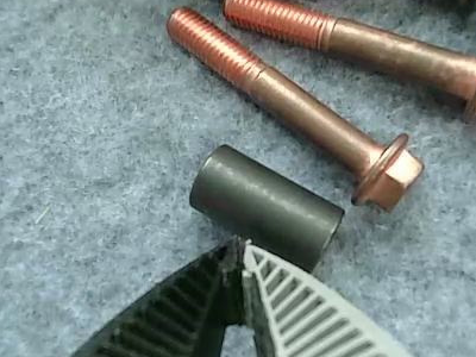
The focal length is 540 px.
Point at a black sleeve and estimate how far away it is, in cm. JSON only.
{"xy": [265, 210], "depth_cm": 12.3}
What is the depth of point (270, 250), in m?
0.127
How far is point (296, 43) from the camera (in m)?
0.137
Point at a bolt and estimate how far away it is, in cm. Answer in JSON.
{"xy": [289, 110], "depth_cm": 13.2}
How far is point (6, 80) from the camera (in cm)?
15.1
